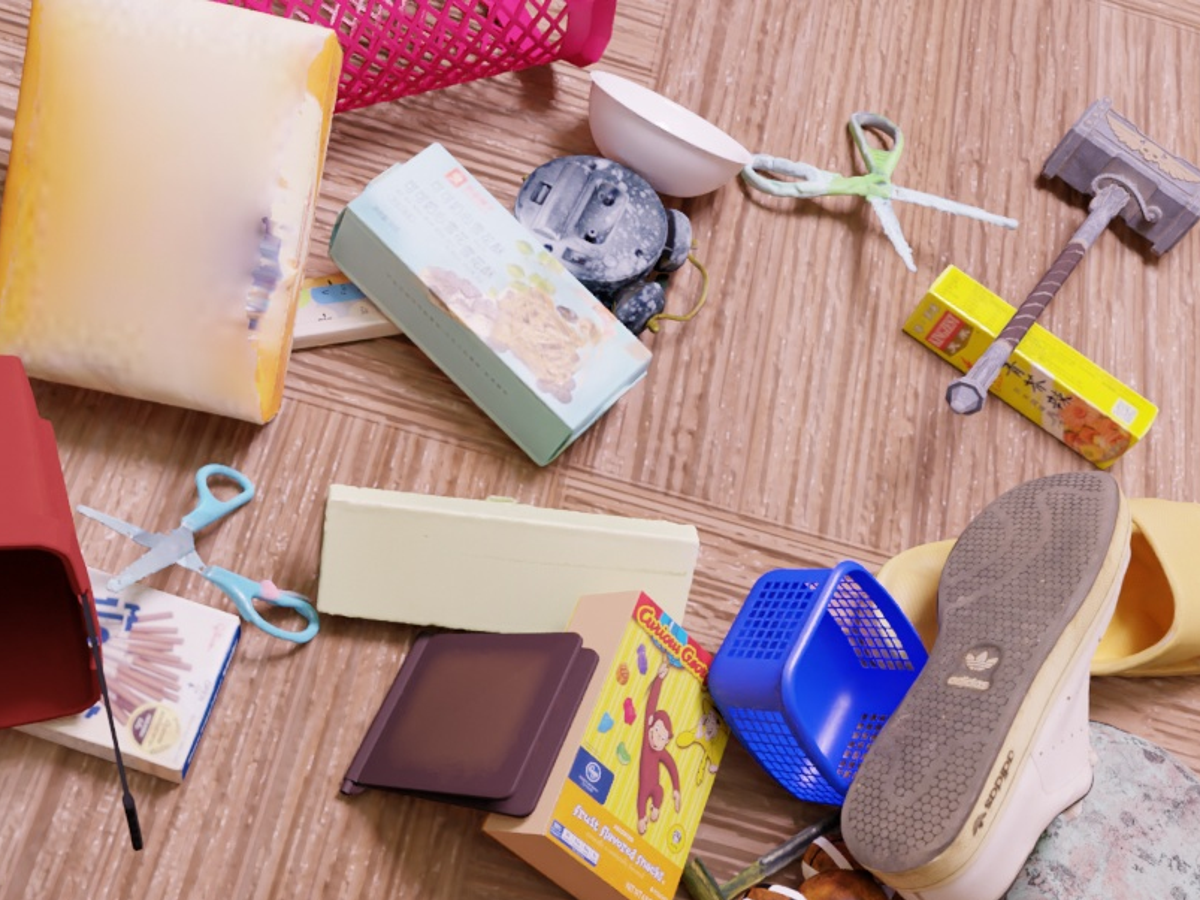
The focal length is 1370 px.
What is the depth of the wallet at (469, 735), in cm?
64.0
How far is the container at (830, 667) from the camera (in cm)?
67.0
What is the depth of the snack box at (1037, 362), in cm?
81.3
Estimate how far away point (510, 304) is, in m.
0.720
